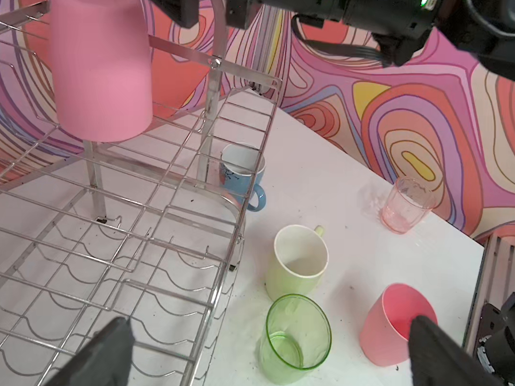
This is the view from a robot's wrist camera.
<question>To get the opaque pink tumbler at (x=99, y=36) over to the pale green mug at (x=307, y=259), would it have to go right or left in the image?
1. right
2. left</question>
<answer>1</answer>
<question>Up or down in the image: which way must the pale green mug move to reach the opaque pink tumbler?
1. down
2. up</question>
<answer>2</answer>
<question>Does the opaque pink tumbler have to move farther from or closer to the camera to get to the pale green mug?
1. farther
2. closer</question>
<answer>1</answer>
